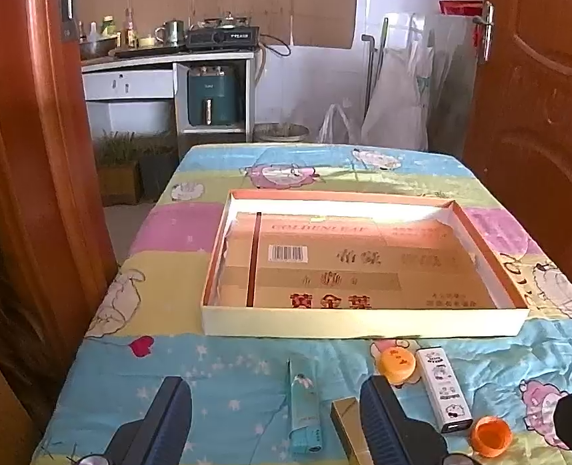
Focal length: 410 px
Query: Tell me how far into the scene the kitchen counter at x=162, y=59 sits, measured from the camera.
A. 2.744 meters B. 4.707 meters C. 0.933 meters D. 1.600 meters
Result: D.
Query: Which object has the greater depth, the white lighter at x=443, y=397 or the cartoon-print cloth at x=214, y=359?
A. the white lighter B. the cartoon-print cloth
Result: B.
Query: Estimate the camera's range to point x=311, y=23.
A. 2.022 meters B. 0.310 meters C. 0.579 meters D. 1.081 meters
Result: A.
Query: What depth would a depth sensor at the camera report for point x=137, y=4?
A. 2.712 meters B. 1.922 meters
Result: B.
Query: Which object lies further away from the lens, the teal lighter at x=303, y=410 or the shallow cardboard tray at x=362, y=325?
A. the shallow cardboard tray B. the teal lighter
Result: A.
